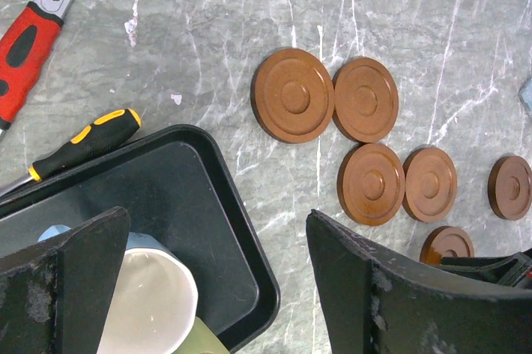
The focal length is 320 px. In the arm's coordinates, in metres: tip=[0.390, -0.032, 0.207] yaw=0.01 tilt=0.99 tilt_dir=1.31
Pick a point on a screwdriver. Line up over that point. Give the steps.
Screwdriver: at (105, 135)
Spot straight below the gripper: (151, 200)
Gap right in the image ≈ -0.045 m
Gap up in the image ≈ 0.059 m
Image right, in the arm's axes = (cos(yaw), sin(yaw)) = (cos(0.01), sin(0.01)) = (1.000, 0.010)
Image up, in the arm's axes = (-sin(yaw), cos(yaw)) = (-0.010, 1.000)
Move = gap right · image right + gap up · image up = -0.045 · (1.000, 0.010) + 0.059 · (-0.010, 1.000) = (-0.046, 0.059) m
Goal = tip + move = (0.390, -0.032) + (-0.046, 0.059) = (0.344, 0.027) m
Length of the move = √((-0.046)² + 0.059²) = 0.075 m
Lined up before the move (within 0.02 m)? 0.075 ≥ 0.02, so no
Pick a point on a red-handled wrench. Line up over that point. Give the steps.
Red-handled wrench: at (8, 78)
Spot straight below the gripper: (151, 200)
Gap right in the image ≈ -0.123 m
Gap up in the image ≈ 0.102 m
Image right, in the arm's axes = (cos(yaw), sin(yaw)) = (cos(0.01), sin(0.01)) = (1.000, 0.010)
Image up, in the arm's axes = (-sin(yaw), cos(yaw)) = (-0.010, 1.000)
Move = gap right · image right + gap up · image up = -0.123 · (1.000, 0.010) + 0.102 · (-0.010, 1.000) = (-0.124, 0.101) m
Goal = tip + move = (0.390, -0.032) + (-0.124, 0.101) = (0.266, 0.069) m
Length of the move = √((-0.124)² + 0.101²) = 0.160 m
Lined up before the move (within 0.02 m)? 0.160 ≥ 0.02, so no
